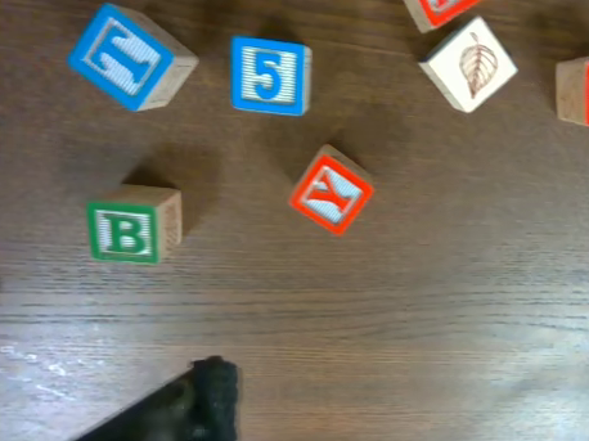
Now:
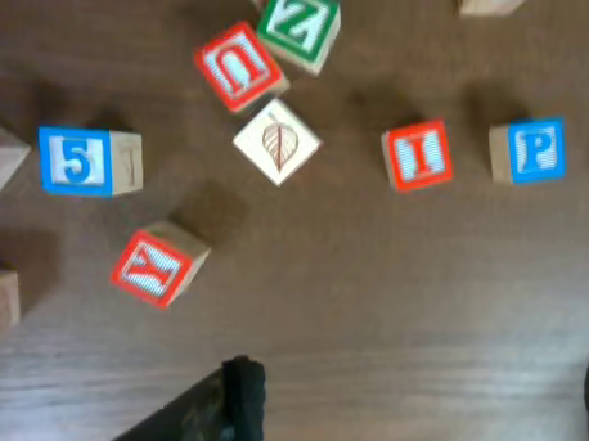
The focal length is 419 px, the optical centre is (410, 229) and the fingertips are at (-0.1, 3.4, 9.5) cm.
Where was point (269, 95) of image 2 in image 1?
[471, 12]
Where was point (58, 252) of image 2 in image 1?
[220, 172]
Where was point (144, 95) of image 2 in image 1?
[318, 4]
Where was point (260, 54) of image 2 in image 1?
out of view
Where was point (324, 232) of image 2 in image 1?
[483, 165]
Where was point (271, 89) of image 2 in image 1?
[476, 4]
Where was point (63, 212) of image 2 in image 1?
[227, 130]
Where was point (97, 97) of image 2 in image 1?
[269, 3]
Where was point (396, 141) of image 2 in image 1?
out of view
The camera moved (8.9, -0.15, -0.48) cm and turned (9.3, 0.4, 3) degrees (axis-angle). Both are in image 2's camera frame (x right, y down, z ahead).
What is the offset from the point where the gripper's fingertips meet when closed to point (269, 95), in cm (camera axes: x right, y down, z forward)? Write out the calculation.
In image 1: (471, 12)
Lens distortion: small
With the camera's turn undone = (471, 12) rotated by (-9.3, -0.4, -3) degrees = (455, 90)
Shift in x = 455 - 269 = 186 px
Pixels from centre = 455 - 410 = 45 px
Depth = (focal length * move right - pixels from centre * move ahead) / shift = (419 * 8.9 - 45 * (-0.48)) / 186 = (3729.1 - (-21.6)) / 186 = 3750.7 / 186 = 20.2 cm
Right of the camera = (x - centre x) * depth / focal length = (269 - 410) * 20.2 / 419 = -6.8 cm
Down from the camera = (y - centre y) * depth / focal length = (95 - 229) * 20.2 / 419 = -6.5 cm
From the fingertips = (right, down, depth) - fingertips = (-6.8, -6.5, 20.2) - (-0.1, 3.4, 9.5) = (-6.7, -9.9, 10.7) cm
Between the fingers? no
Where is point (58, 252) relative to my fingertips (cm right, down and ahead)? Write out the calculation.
In image 1: (220, 172)
Lens distortion: small
With the camera's turn undone = (220, 172) rotated by (-9.3, -0.4, -3) degrees = (217, 250)
Shift in x = 217 - 58 = 159 px
Pixels from centre = 217 - 410 = -193 px
Depth = (focal length * move right - pixels from centre * move ahead) / shift = (419 * 8.9 - (-193) * (-0.48)) / 159 = (3729.1 - 92.64) / 159 = 3636.46 / 159 = 22.9 cm
Right of the camera ~ -19.5 cm
Down from the camera ~ 1.3 cm
From the fingertips = (right, down, depth) - fingertips = (-19.5, 1.3, 22.9) - (-0.1, 3.4, 9.5) = (-19.4, -2.1, 13.4) cm
Between the fingers? no
